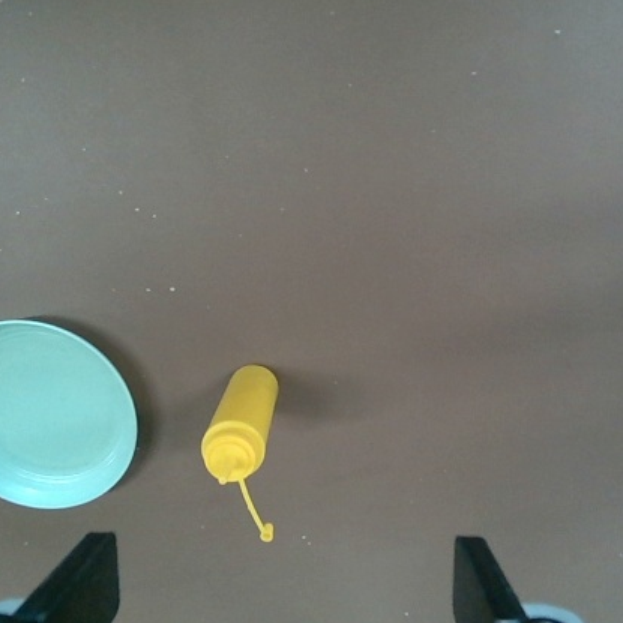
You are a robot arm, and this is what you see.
Prompt: Need depth of the yellow plastic squeeze bottle at pixel (237, 434) from the camera. (in mm) Answer in JSON.
Response: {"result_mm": 428}

Prompt: Does reaching the yellow plastic squeeze bottle at pixel (237, 434) mean moving the hand left or right? Answer in JSON.
Response: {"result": "left"}

